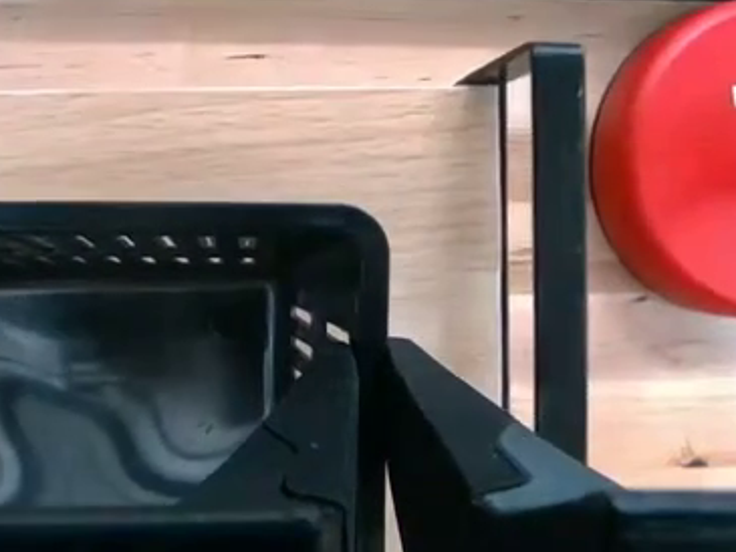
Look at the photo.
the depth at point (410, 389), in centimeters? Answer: 8.5cm
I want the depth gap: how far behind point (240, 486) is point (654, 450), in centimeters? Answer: 28.7cm
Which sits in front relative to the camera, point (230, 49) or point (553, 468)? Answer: point (553, 468)
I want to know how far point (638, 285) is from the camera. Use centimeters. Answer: 32.9cm
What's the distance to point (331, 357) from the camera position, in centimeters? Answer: 9.7cm
